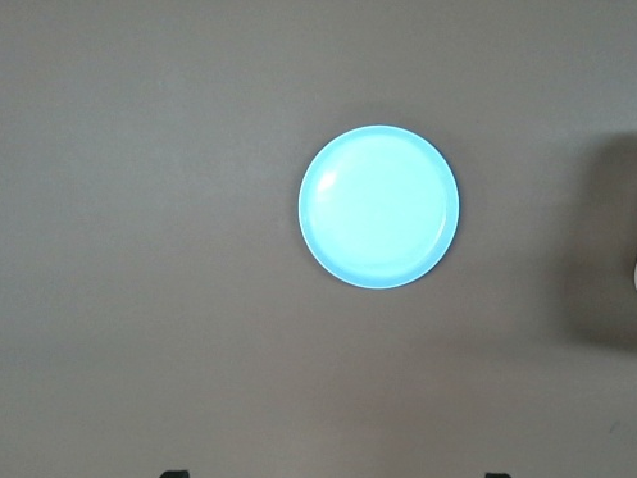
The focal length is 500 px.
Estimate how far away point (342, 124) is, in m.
0.575
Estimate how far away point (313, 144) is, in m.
0.580
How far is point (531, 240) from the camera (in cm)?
59.6
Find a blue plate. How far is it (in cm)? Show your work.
Pixel: (378, 205)
Edge pixels: (378, 126), (378, 288)
Size in pixels = 288 − 126 = 162 px
Actual size ≈ 18.6 cm
Distance = focal length × actual size / size in pixels = 500 × 18.6 / 162 = 57.4 cm
